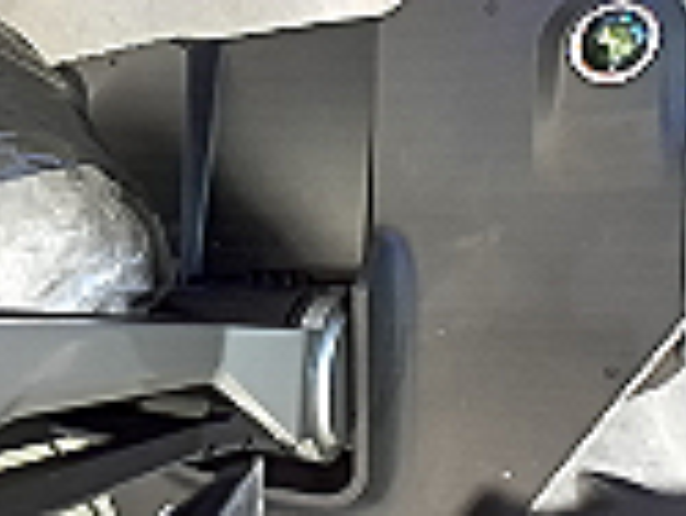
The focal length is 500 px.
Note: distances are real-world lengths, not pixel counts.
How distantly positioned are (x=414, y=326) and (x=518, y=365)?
8.1 cm

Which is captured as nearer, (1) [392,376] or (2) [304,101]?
(1) [392,376]

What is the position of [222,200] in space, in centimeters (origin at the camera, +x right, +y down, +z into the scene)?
(-12.0, -5.8, 49.7)

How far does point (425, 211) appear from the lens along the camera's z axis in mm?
390

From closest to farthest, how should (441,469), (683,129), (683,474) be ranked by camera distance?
1. (683,129)
2. (441,469)
3. (683,474)

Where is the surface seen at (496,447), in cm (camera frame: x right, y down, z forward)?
(11.3, 14.0, 36.5)

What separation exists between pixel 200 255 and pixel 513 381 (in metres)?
0.314

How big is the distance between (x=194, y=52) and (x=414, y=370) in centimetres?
37.7

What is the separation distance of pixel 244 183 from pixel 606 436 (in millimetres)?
542

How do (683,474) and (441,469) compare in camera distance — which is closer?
(441,469)

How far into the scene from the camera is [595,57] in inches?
13.58

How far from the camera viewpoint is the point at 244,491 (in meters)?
0.107

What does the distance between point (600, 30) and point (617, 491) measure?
13.48 inches

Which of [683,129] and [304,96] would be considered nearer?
[683,129]

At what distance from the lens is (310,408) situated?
13.16 inches

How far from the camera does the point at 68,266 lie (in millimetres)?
295

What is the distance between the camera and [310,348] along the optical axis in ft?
1.095

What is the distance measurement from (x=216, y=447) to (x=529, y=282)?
241 millimetres

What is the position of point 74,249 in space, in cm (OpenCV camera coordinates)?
(-15.9, -0.5, 29.6)

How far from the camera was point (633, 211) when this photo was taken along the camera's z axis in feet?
1.119

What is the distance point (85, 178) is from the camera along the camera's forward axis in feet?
1.000

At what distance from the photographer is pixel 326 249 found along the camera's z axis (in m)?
0.444

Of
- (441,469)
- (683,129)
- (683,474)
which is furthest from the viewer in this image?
(683,474)
